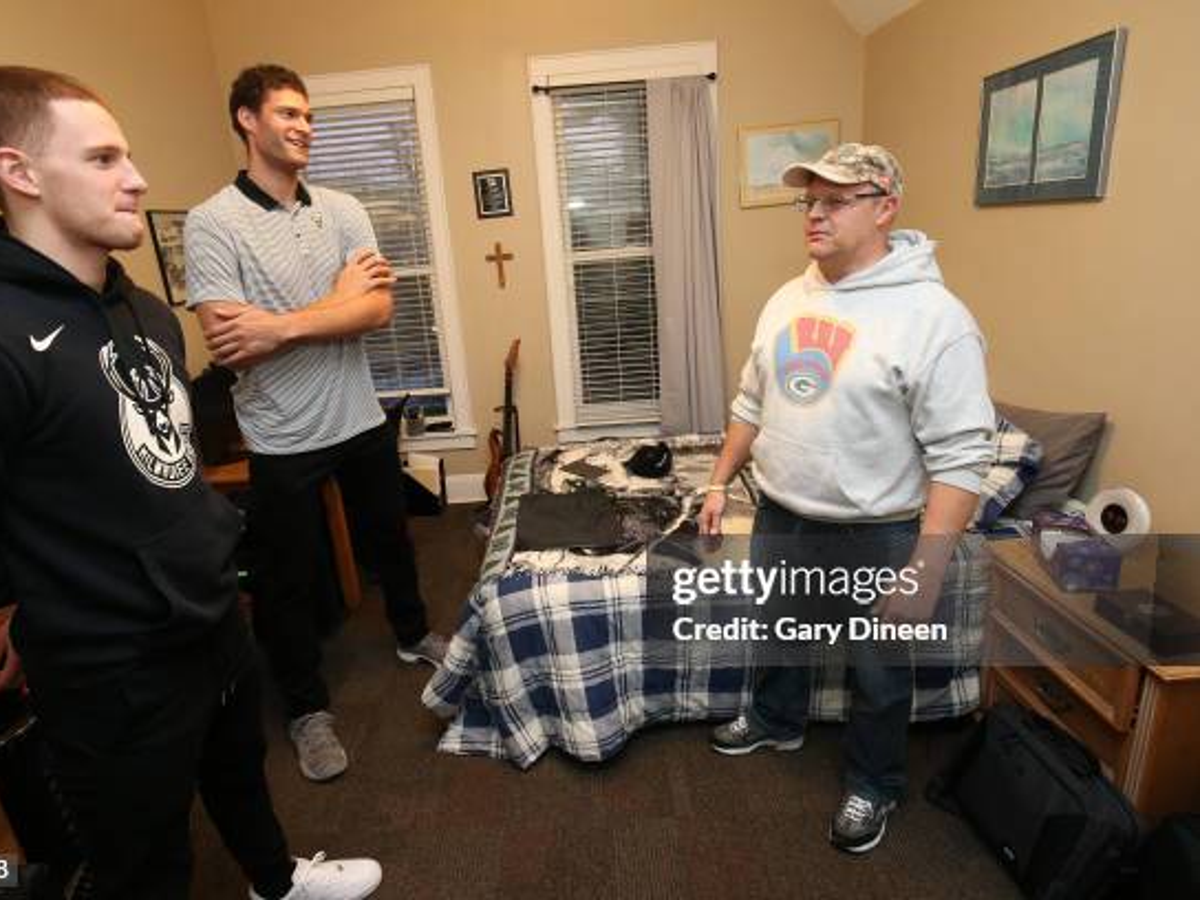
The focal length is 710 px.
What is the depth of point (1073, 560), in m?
1.643
